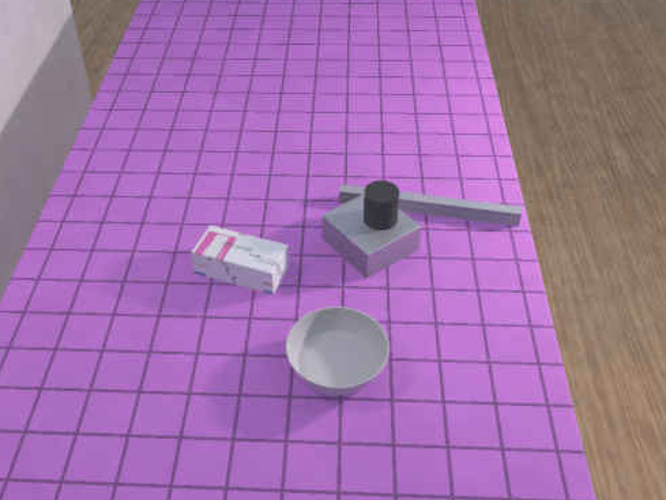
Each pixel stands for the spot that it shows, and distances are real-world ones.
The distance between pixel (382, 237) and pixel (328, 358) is 14.7 centimetres.
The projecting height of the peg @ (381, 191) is 3.8 centimetres.
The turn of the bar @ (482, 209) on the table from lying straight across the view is 11 deg.
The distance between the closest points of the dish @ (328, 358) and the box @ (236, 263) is 6.0 centimetres.
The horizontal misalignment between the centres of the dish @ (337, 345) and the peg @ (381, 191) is 17.0 centimetres.
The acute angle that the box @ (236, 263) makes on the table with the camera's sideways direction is 20 deg.
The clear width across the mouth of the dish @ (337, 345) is 9.2 centimetres.
